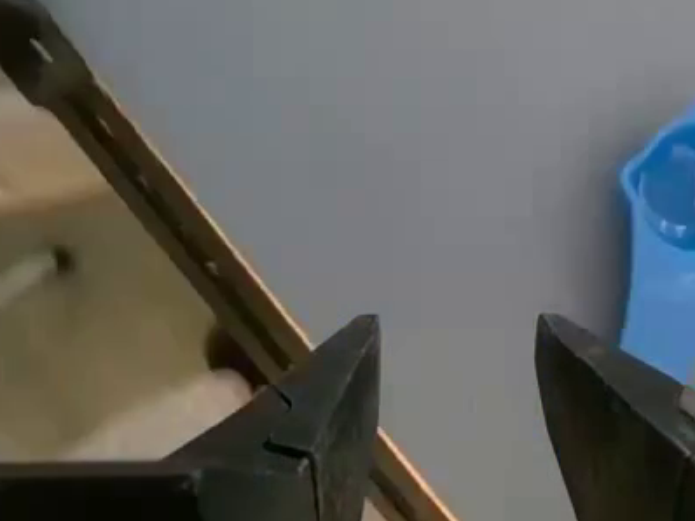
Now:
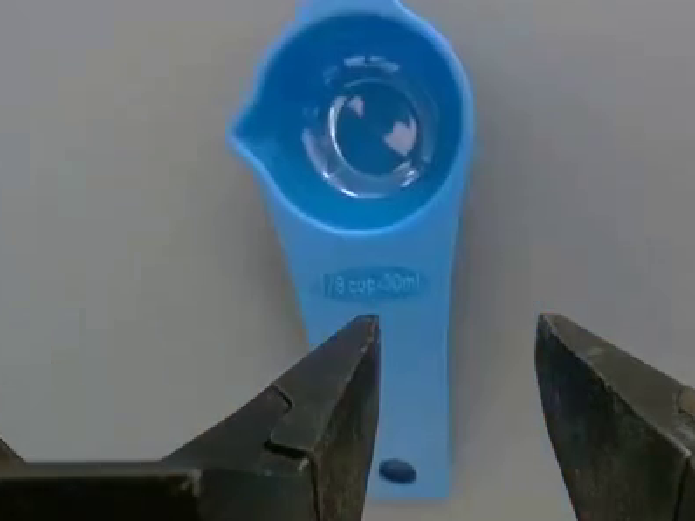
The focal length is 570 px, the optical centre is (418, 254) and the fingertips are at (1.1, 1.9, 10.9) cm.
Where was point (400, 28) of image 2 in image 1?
out of view
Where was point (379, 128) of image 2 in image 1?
[686, 192]
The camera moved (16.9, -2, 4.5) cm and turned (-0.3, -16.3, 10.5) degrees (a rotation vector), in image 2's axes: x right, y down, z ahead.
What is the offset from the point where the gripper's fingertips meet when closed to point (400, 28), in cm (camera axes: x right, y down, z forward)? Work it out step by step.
Match in image 1: out of view, so can't triangulate
Depth by eye ≈ 12.3 cm
Right of the camera = (x - centre x) × depth / focal length = (400 - 418) × 12.3 / 570 = -0.4 cm
Down from the camera = (y - centre y) × depth / focal length = (28 - 254) × 12.3 / 570 = -4.9 cm
From the fingertips = (right, down, depth) - fingertips = (-0.4, -4.9, 12.3) - (1.1, 1.9, 10.9) = (-1.5, -6.8, 1.4) cm
Would the fingertips close on that exact spot? no
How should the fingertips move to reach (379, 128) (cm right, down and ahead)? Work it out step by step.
Match in image 1: (686, 192)
Lens distortion: small
Corrected for the turn = (686, 192) rotated by (0.3, 16.3, -10.5) degrees = (900, 102)
Shift in x = 900 - 379 = 521 px
Pixels from centre = 900 - 418 = 482 px
Depth = (focal length × move right - pixels from centre × move ahead) / shift = (570 × 16.9 - 482 × 4.5) / 521 = (9633 - 2169) / 521 = 7464 / 521 = 14.3 cm
Right of the camera = (x - centre x) × depth / focal length = (379 - 418) × 14.3 / 570 = -1.0 cm
Down from the camera = (y - centre y) × depth / focal length = (128 - 254) × 14.3 / 570 = -3.2 cm
From the fingertips = (right, down, depth) - fingertips = (-1.0, -3.2, 14.3) - (1.1, 1.9, 10.9) = (-2.1, -5.1, 3.4) cm
Would the fingertips close on that exact spot? no
